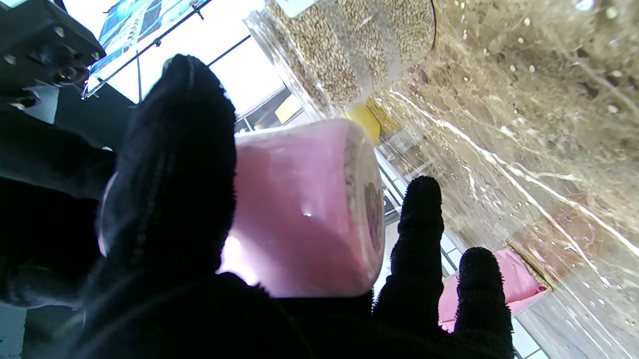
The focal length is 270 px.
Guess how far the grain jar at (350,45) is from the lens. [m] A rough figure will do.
0.13 meters.

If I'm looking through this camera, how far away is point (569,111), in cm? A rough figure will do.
11 centimeters.

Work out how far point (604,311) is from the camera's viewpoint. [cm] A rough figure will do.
18 centimeters.

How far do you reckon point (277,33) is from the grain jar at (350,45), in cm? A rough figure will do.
4 centimeters.

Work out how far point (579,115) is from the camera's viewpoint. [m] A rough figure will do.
0.11 meters.

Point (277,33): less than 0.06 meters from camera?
No.

